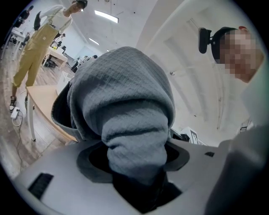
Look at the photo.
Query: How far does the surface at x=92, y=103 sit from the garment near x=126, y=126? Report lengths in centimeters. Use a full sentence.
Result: The direct distance between the garment near x=126, y=126 and the surface at x=92, y=103 works out to 5.5 cm.
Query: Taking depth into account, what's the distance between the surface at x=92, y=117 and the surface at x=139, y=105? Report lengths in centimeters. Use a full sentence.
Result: The surface at x=92, y=117 and the surface at x=139, y=105 sit about 7.0 cm from each other.
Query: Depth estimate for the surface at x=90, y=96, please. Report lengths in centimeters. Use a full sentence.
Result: The range from the camera to the surface at x=90, y=96 is 8.0 cm.
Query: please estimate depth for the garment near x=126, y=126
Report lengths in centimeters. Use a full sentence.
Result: From where the picture was taken, the garment near x=126, y=126 is about 7.2 cm away.
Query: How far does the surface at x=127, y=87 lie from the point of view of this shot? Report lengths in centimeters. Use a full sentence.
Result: The depth of the surface at x=127, y=87 is 7.5 cm.
